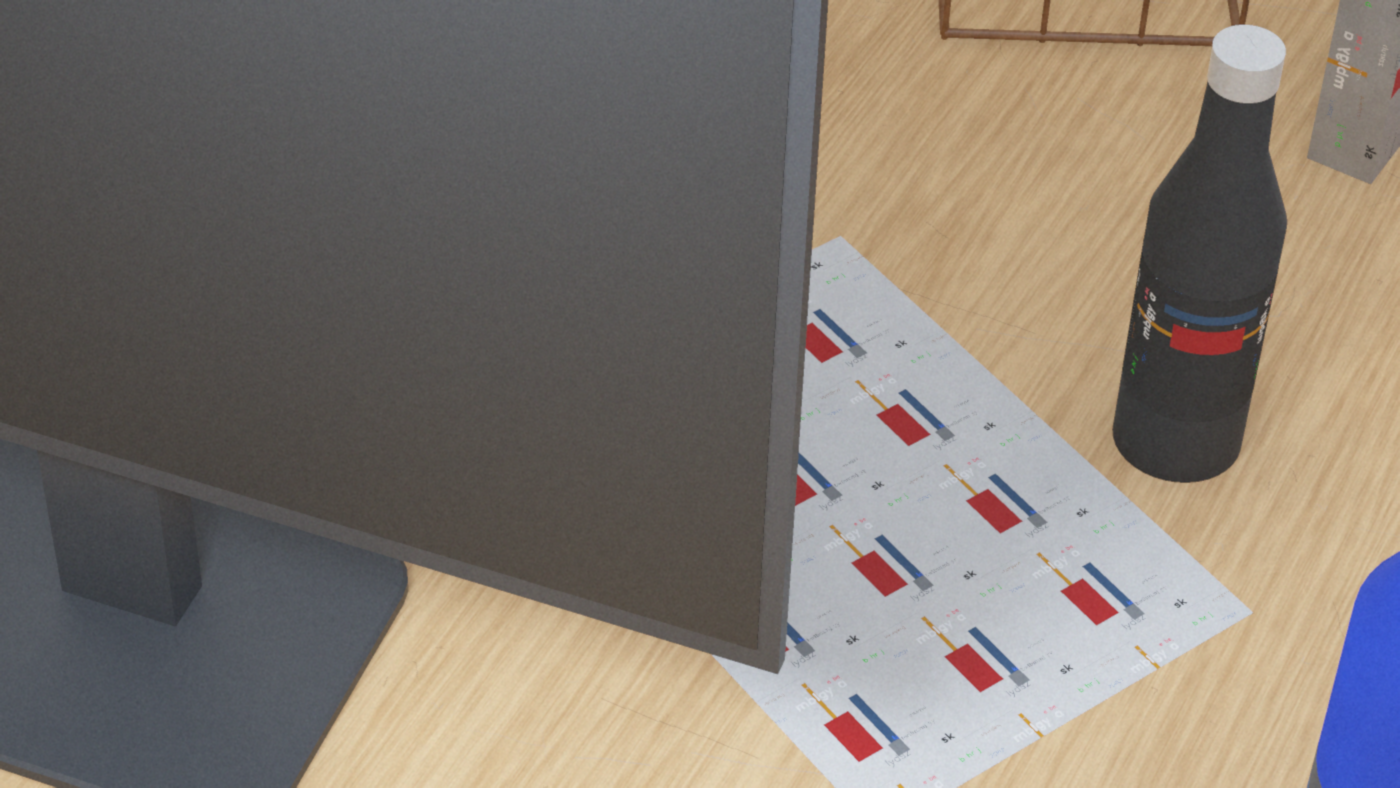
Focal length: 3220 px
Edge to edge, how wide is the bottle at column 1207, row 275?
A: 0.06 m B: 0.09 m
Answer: A
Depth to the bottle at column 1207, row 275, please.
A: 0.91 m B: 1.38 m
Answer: B
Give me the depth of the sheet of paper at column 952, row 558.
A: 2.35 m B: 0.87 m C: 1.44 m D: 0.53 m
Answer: C
